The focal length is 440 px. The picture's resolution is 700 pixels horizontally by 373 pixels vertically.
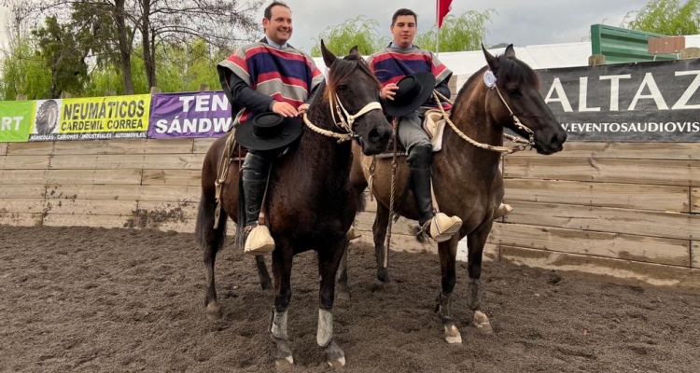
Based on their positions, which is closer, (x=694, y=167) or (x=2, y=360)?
(x=2, y=360)

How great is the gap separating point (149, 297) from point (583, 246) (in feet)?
14.5

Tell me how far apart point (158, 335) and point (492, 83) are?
309 cm

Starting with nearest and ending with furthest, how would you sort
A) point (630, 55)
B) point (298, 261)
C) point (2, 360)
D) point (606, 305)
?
point (2, 360) < point (606, 305) < point (298, 261) < point (630, 55)

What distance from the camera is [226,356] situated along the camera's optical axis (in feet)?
9.65

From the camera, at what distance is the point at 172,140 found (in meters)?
6.93

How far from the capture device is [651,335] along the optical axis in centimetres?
327

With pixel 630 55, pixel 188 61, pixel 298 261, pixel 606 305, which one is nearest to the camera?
pixel 606 305

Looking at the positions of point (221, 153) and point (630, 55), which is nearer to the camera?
point (221, 153)

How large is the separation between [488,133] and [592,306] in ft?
6.49

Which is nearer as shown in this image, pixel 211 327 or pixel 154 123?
pixel 211 327

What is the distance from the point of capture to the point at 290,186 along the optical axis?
2.71 m

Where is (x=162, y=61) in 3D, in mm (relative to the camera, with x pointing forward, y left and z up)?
(12578, 5376, 3606)

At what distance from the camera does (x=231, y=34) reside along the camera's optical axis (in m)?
11.4

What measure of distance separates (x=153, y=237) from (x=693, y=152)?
266 inches

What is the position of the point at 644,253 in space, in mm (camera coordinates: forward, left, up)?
(4301, -2892, -656)

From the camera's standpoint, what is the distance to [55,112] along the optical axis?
7.70 meters

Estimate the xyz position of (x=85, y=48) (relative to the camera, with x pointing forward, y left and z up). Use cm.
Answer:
(1130, 683, 355)

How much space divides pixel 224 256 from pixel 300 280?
1.44m

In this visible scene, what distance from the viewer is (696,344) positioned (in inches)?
124

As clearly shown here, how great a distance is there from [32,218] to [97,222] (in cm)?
139

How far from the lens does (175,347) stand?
10.2 feet

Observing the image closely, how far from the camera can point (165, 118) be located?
6.95m
